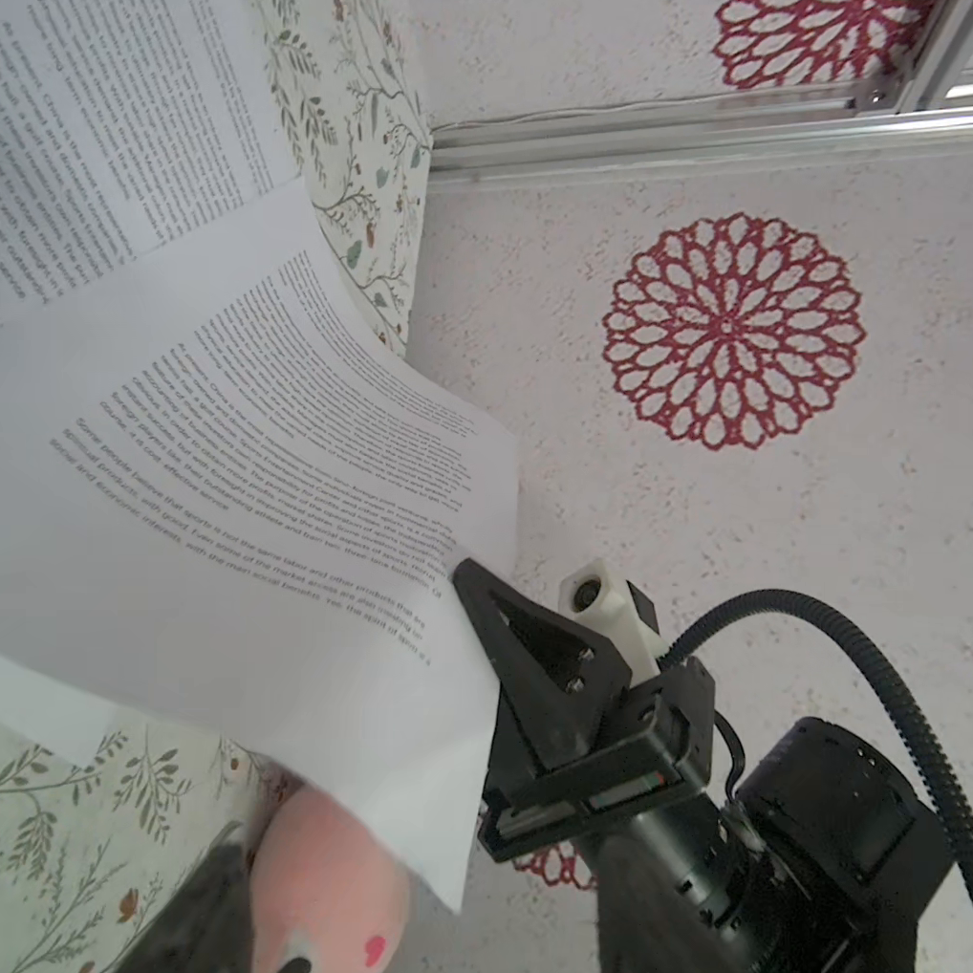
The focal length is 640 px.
### how much distance between gripper fingers and the pink plush toy
I need it in cm. Leave out the unit.
25.7

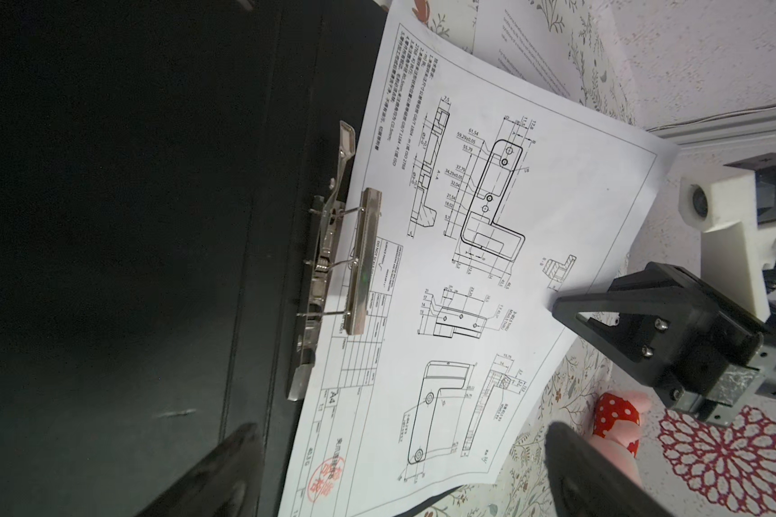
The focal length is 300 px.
### how much distance between gripper fingers and the drawing sheet near (x=515, y=181)
I need it in cm. Leave out the unit.
18.3

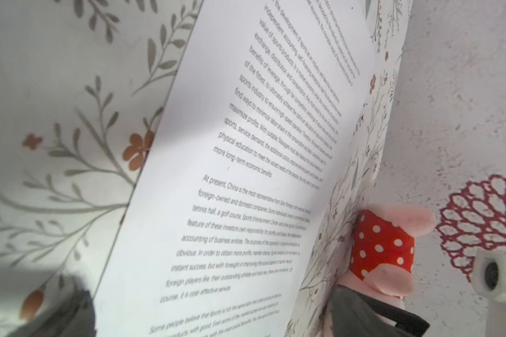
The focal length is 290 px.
### how much distance between gripper fingers and the pink plush toy
I need it in cm. Leave out the unit.
28.7

